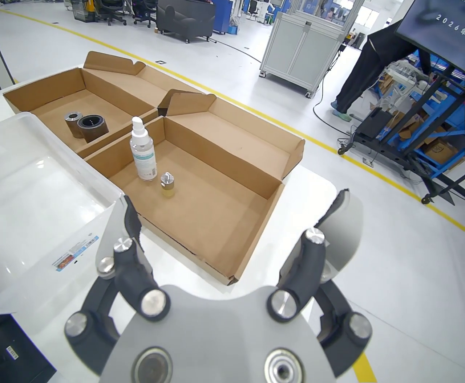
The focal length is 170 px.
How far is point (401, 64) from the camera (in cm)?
156.7
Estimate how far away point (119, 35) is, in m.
2.65
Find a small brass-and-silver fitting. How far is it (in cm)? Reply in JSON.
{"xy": [167, 184], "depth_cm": 33.3}
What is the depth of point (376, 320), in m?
0.84
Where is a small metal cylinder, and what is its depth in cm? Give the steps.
Pixel: (72, 124)
Edges: (73, 111), (74, 136)
Size in the image = √((74 - 73)² + (136 - 111)²) = 25 px
True size ≈ 5.7 cm
Distance = focal length · true size / size in the image = 170 · 5.7 / 25 = 38.8 cm
